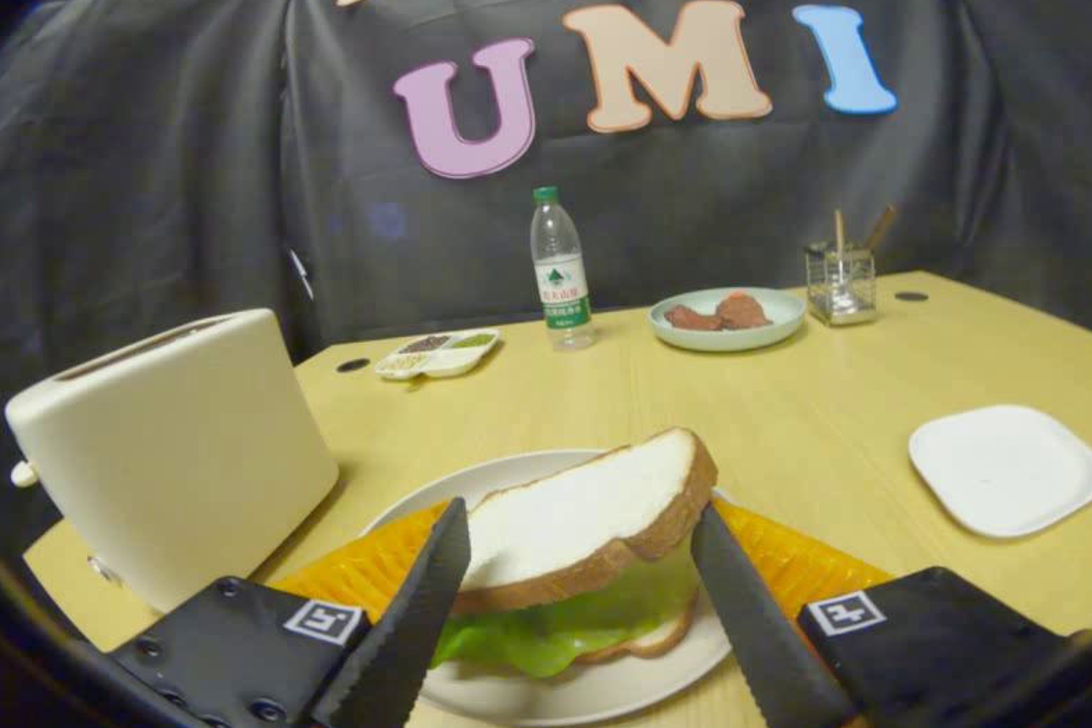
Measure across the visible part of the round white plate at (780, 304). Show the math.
Actual size ≈ 21.3 cm
Opposite edges: (650, 324), (803, 315)
Size in pixels = √((803 - 650)² + (324 - 315)²) = 153 px
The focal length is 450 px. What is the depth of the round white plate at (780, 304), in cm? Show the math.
Distance = focal length × actual size / size in pixels = 450 × 21.3 / 153 = 62.6 cm
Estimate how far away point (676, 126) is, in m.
0.77
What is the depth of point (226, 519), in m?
0.18
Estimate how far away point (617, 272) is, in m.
0.89
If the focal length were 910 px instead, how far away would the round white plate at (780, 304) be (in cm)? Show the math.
Distance = focal length × actual size / size in pixels = 910 × 21.3 / 153 = 126.7 cm
